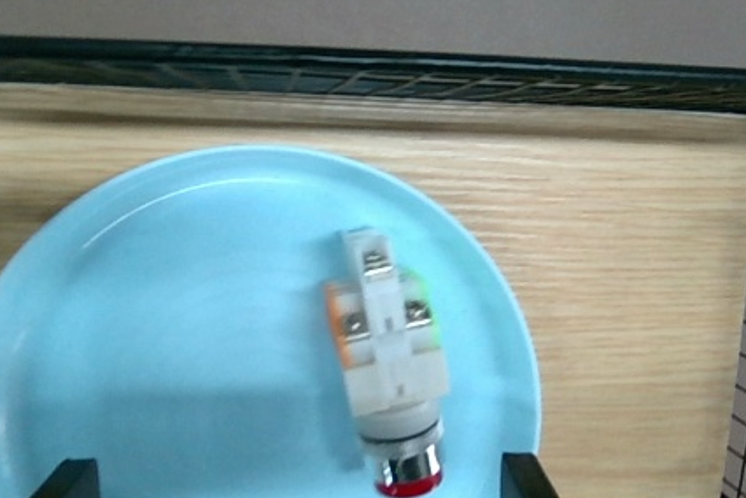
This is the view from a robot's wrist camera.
Q1. Work out where to send the fingers, relative to themselves, to reach the red button located at x=386, y=356. No need to be exact. Say it as you would aloud.
A1. right two centimetres, then up two centimetres, then forward four centimetres

Q2. quick check: the light-blue plate located at x=167, y=348 left or right of the tool tip
A2. left

Q3. Measured only along the gripper's pointing direction, how far away from the fingertips is the light-blue plate located at x=167, y=348? No need to be exact. Say it as you would aloud.
A3. seven centimetres

